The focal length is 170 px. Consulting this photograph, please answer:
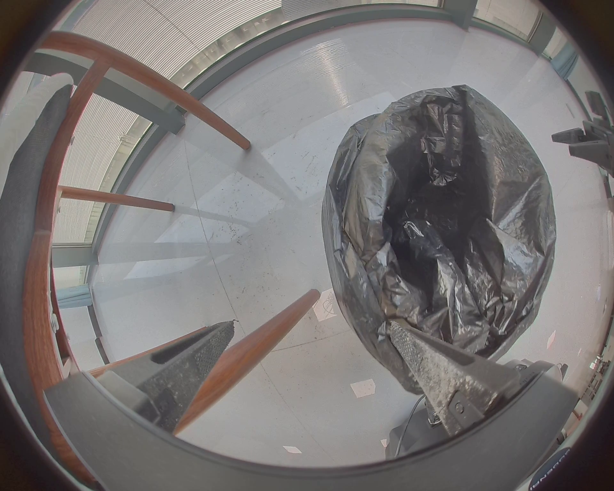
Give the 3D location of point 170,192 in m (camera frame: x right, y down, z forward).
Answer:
(-0.487, -0.194, 0.481)

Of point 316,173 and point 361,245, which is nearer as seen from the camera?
point 361,245

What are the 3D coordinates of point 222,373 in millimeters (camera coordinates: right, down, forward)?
(-59, 90, 92)

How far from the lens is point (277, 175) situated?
38.2 cm

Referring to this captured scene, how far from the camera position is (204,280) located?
442 millimetres

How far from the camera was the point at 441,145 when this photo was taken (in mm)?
116

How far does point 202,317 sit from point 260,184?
440mm

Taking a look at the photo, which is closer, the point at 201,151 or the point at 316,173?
the point at 316,173

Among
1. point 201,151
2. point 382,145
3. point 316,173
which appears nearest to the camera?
point 382,145

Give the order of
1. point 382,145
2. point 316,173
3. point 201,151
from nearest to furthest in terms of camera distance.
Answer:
point 382,145
point 316,173
point 201,151

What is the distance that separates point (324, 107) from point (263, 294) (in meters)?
0.504

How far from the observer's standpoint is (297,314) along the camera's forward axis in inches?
8.92

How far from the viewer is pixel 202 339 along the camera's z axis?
0.067 meters

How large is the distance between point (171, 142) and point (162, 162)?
0.300ft

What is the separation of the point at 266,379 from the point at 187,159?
755mm

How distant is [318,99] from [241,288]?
54.1 cm

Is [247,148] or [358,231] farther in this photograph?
[247,148]

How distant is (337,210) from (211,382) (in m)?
0.154

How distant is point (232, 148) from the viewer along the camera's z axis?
0.414 m

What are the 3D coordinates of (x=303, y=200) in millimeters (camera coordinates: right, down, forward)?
(-5, -103, 368)

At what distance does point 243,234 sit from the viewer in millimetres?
406

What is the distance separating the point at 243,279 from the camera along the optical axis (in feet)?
1.340

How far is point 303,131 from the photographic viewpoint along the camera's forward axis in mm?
365
